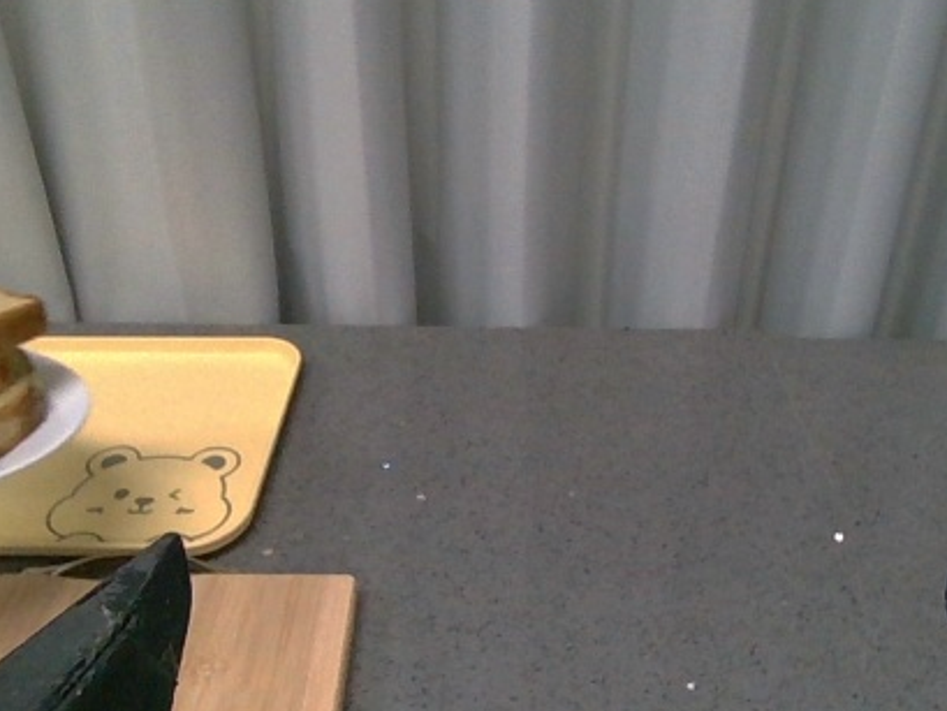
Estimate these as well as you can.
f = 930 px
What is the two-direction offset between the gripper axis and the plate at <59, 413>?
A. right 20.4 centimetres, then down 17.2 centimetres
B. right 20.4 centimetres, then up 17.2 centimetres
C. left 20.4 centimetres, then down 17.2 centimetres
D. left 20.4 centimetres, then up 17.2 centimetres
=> C
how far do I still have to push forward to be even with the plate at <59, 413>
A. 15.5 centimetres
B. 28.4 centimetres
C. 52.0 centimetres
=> B
